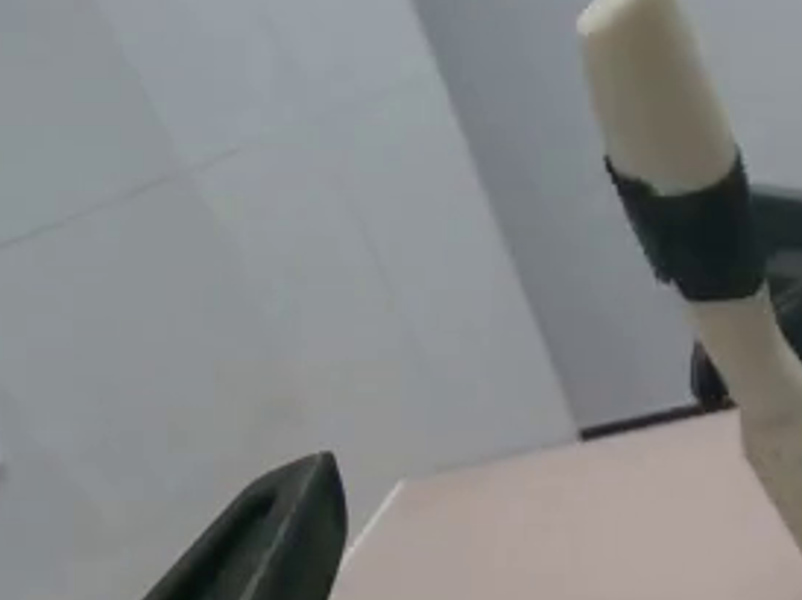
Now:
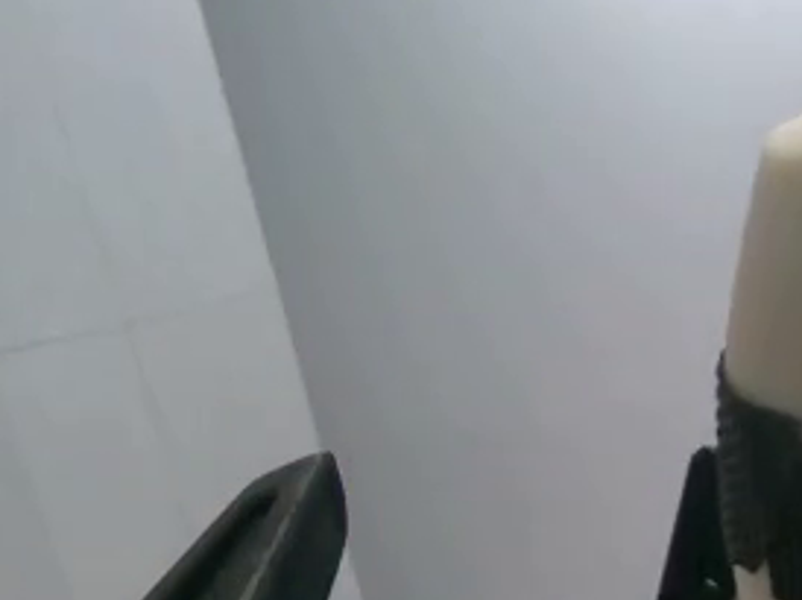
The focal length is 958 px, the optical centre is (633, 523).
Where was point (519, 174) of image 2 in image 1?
out of view
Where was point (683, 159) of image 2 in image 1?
out of view
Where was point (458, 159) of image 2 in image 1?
out of view
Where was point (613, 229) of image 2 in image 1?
out of view
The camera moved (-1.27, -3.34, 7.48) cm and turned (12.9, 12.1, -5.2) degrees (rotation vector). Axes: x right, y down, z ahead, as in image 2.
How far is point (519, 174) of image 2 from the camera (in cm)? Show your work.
Match in image 1: out of view, so can't triangulate
Estimated depth ≈ 145.2 cm
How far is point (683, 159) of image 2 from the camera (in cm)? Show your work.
Match in image 1: out of view, so can't triangulate
Estimated depth ≈ 143.5 cm
